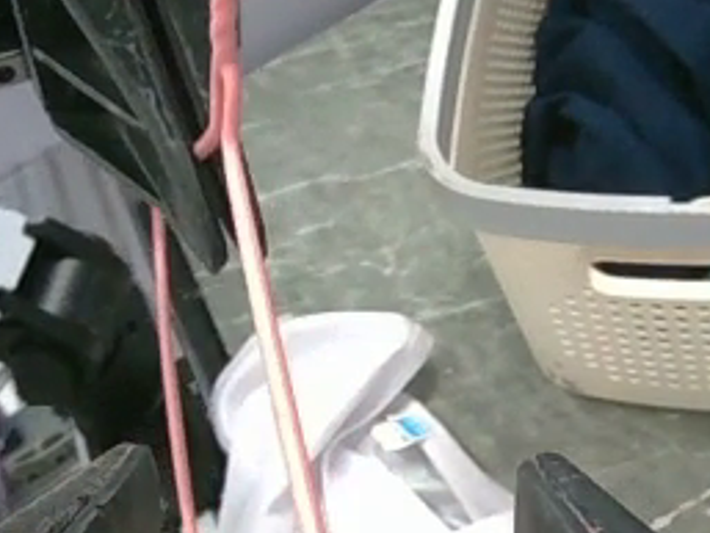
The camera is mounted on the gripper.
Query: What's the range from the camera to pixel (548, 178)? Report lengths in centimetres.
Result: 57.7 cm.
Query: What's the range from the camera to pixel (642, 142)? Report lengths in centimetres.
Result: 53.4 cm.
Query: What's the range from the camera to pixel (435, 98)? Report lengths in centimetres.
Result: 50.0 cm.
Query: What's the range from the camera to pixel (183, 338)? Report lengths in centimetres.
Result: 74.4 cm.
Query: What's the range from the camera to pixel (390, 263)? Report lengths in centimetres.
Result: 71.5 cm.
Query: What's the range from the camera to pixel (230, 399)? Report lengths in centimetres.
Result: 64.0 cm.
